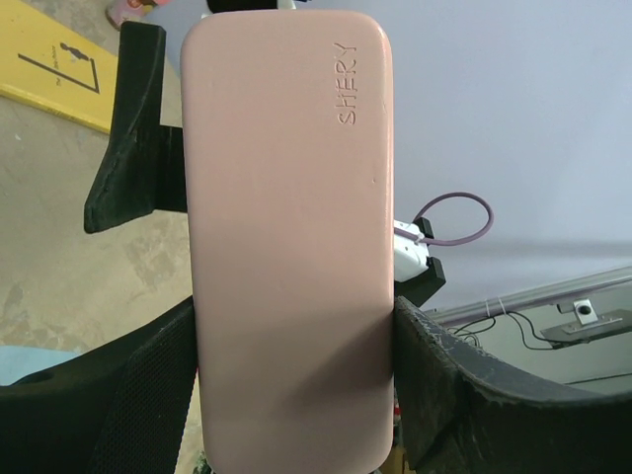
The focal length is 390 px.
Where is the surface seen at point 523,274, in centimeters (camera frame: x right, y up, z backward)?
(50.1, -8.3, -94.3)

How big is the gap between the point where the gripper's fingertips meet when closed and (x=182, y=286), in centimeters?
52.8

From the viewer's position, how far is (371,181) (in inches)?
4.79

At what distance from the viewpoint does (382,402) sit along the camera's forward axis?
12.6 cm

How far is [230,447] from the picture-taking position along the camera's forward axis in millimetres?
127

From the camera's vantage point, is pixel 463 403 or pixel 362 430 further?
pixel 362 430

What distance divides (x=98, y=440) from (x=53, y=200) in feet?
1.658

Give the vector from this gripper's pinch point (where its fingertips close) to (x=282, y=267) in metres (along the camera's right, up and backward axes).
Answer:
(-0.004, 0.016, 0.025)

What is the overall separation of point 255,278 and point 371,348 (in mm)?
44

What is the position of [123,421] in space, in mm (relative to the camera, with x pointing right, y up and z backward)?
(-39, -36, -76)

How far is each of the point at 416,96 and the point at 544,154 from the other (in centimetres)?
30.0

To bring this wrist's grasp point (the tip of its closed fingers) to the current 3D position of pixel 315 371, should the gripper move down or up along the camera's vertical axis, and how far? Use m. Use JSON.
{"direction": "down", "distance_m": 0.019}

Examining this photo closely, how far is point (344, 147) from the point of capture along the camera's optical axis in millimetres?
120

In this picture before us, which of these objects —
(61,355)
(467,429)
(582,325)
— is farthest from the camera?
(582,325)

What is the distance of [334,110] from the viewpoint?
118 millimetres

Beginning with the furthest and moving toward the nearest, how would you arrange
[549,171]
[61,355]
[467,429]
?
[549,171]
[61,355]
[467,429]

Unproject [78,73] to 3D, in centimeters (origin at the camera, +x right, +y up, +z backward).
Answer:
(-35.0, 24.1, -54.8)

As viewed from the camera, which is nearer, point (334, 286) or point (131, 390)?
point (131, 390)

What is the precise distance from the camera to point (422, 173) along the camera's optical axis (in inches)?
33.82

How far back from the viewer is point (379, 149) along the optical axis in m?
0.121

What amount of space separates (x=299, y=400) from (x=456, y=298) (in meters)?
0.952

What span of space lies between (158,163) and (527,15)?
2.519 ft

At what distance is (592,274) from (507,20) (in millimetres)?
617

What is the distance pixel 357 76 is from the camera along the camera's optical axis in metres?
0.117

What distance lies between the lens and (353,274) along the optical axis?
0.409 ft

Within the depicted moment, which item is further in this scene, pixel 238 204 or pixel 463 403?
pixel 238 204

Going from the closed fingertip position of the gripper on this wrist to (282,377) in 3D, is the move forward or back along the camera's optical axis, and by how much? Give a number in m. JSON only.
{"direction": "back", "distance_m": 0.021}
